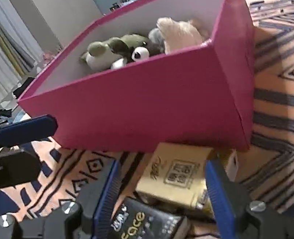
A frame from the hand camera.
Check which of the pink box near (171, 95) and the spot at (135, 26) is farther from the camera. The spot at (135, 26), I'd say.
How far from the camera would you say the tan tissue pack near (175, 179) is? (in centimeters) The depth is 16.6 cm.
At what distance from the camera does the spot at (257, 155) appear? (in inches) 6.6 in.
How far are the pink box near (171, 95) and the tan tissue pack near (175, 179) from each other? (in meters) They're about 0.064 m apart.
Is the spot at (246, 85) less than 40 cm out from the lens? yes
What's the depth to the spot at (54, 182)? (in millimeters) Maybe 287 mm.
